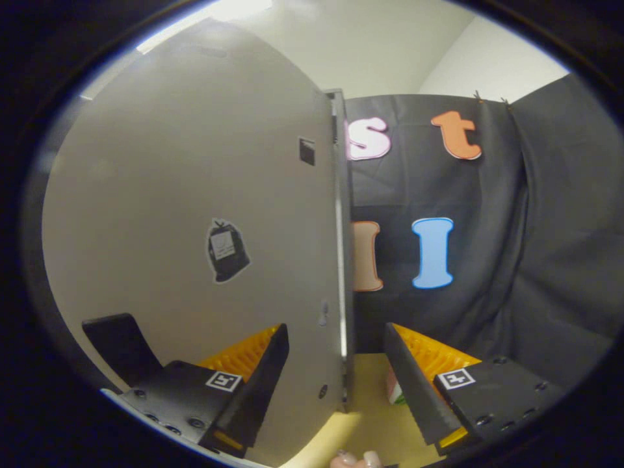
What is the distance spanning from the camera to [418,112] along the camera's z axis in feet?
2.160

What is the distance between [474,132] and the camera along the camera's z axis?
57.0 cm

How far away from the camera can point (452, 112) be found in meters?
0.597

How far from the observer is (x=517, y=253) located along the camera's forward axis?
530 millimetres

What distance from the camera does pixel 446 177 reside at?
64.7cm

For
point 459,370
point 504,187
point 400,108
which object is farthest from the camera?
point 400,108

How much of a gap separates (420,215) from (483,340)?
76.3 cm

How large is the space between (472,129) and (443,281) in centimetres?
72.1

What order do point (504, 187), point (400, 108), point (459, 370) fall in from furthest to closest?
point (400, 108) → point (504, 187) → point (459, 370)

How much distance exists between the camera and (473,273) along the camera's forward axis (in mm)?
618

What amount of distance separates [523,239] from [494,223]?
16.4cm

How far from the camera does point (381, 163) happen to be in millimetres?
740

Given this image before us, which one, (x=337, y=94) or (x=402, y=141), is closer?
(x=337, y=94)

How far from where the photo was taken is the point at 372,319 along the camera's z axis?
2.607ft

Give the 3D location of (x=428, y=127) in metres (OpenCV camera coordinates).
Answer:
(0.439, -0.498, 0.649)

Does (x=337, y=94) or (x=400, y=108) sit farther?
(x=400, y=108)

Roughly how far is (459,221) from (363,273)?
1.428 feet

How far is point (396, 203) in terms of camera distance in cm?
72.9

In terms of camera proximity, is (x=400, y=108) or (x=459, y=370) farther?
(x=400, y=108)

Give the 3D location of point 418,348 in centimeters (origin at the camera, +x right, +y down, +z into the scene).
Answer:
(5.9, 7.6, 9.5)

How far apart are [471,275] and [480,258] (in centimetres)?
8.2

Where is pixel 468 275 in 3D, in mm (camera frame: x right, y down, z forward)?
(583, 178, 627)

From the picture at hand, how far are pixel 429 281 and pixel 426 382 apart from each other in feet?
2.470
